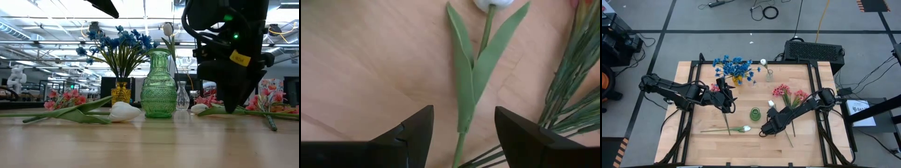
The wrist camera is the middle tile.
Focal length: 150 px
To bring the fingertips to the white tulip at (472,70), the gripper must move 0.2 inches to the right, 1.1 inches up and 0.4 inches forward.
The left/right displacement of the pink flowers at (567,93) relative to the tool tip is 4.3 inches to the right.
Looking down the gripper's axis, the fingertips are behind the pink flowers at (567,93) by 1.8 inches.
